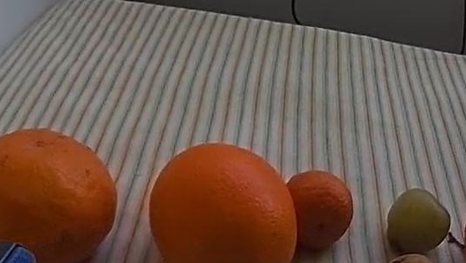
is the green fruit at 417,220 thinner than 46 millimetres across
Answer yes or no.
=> yes
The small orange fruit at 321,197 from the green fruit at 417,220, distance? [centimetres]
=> 5.1 centimetres
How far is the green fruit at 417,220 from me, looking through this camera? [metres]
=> 0.254 metres
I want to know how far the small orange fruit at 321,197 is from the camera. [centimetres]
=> 25.3 centimetres
